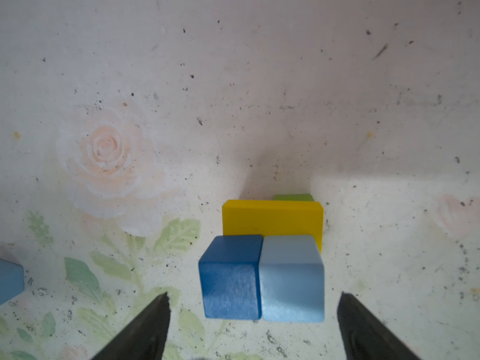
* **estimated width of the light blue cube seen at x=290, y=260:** 2.9 cm
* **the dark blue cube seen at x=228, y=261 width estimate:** 2.9 cm
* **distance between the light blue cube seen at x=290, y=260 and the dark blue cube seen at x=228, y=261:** 3.0 cm
